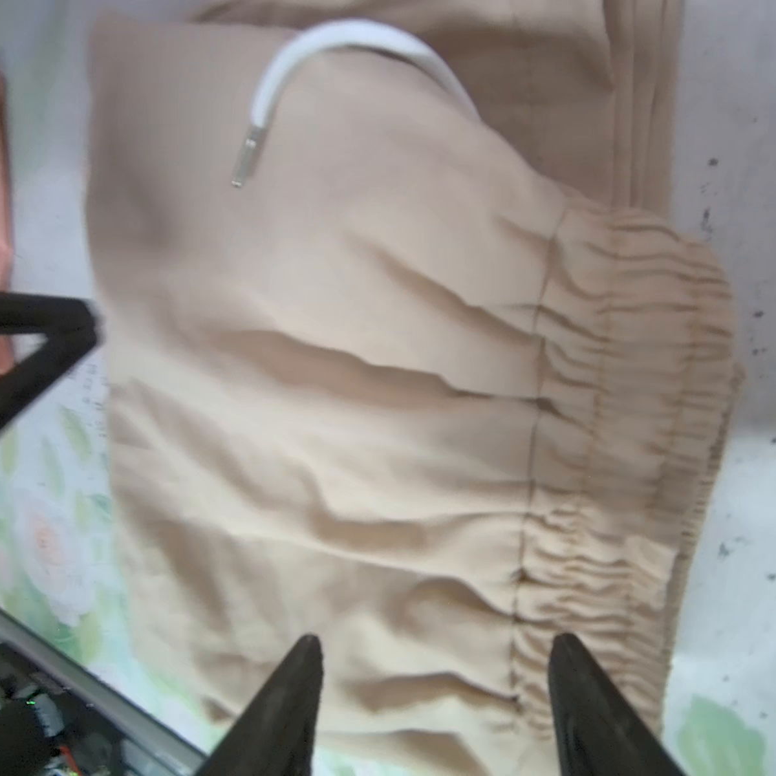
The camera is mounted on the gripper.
fingertip distance (the beige cloth seen at column 420, row 354) (inches): 2.8
